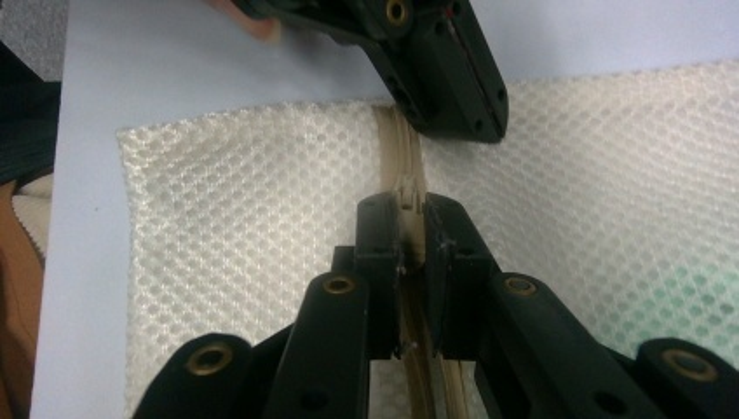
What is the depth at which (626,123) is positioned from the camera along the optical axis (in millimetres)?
119

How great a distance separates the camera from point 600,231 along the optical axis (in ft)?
0.37

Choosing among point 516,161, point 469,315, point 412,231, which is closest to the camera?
point 469,315

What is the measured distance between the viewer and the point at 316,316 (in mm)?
61

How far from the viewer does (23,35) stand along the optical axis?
0.90 metres

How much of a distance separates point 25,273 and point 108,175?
10.5 centimetres

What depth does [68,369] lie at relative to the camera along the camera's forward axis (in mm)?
108

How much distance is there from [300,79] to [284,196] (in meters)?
0.04

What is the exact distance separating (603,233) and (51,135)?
32.3cm

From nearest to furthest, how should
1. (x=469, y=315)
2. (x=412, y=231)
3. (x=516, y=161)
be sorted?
(x=469, y=315), (x=412, y=231), (x=516, y=161)

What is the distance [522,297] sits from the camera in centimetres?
6.5

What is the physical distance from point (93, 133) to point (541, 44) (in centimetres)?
15.5

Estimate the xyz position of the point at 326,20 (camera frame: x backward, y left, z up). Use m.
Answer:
(-0.084, 0.009, 0.042)

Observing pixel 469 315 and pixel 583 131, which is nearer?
pixel 469 315

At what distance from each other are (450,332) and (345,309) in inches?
0.93

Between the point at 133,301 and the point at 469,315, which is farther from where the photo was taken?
the point at 133,301

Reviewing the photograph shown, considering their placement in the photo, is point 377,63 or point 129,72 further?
point 129,72

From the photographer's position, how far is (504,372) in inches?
2.52

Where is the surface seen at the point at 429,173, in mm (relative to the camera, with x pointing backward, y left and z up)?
(-113, -18, 11)

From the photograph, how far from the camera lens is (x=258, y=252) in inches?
4.40

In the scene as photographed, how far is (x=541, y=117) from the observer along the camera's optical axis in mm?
120

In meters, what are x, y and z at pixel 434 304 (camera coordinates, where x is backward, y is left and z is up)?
(-0.079, -0.014, -0.020)

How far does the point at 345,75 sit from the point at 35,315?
0.18 metres
